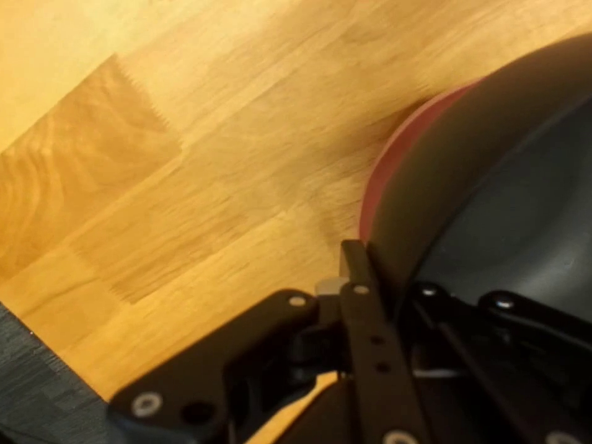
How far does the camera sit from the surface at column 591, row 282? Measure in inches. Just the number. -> 8.0
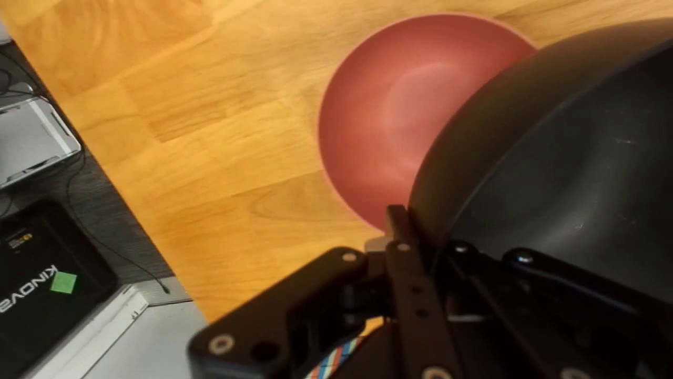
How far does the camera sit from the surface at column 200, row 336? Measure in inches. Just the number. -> 3.4
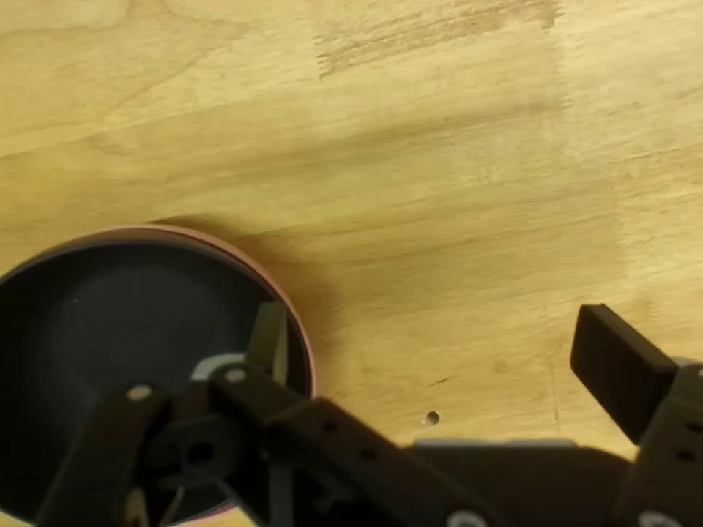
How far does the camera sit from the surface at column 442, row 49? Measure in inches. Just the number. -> 11.8
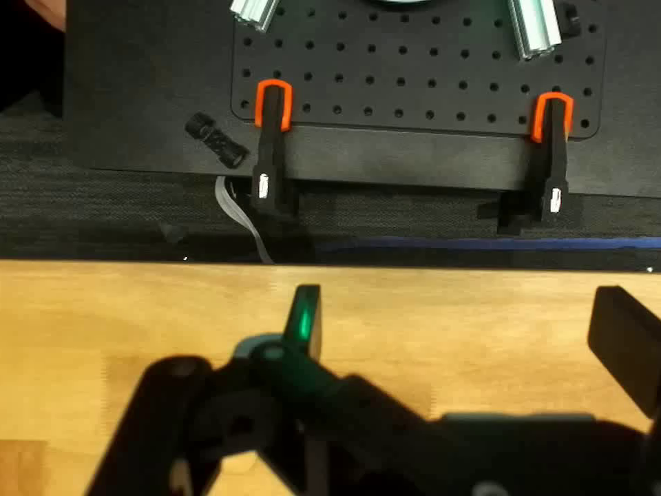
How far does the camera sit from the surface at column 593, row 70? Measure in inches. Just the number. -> 17.8
